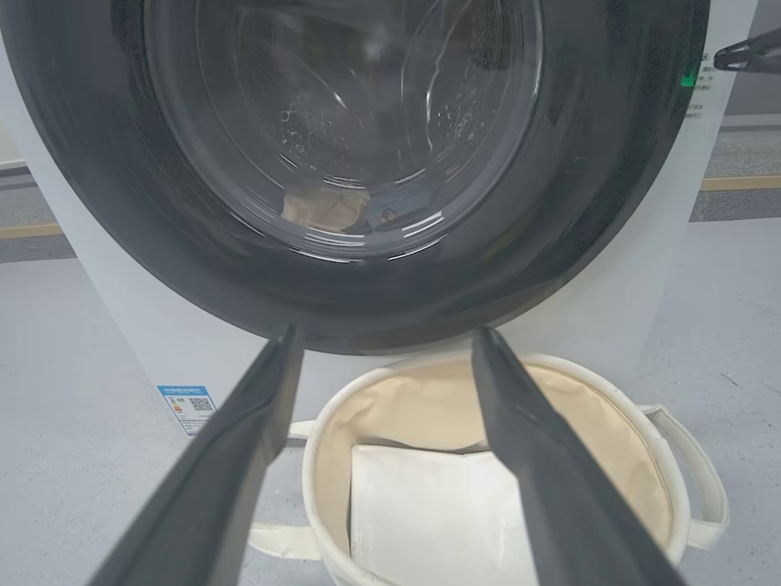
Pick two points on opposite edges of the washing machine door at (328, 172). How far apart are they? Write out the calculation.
Real size ≈ 45.0 cm
Opposite edges: (61, 172), (657, 172)
Apparent size = 657 - 61 = 596 px
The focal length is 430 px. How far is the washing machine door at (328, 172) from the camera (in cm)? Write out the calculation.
Distance = focal length · real size / apparent size = 430 · 45.0 / 596 = 32.5 cm
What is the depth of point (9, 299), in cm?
110.5
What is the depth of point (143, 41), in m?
0.323
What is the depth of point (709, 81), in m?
0.308
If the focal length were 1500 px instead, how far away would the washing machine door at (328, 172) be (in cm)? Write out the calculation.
Distance = focal length · real size / apparent size = 1500 · 45.0 / 596 = 113.3 cm
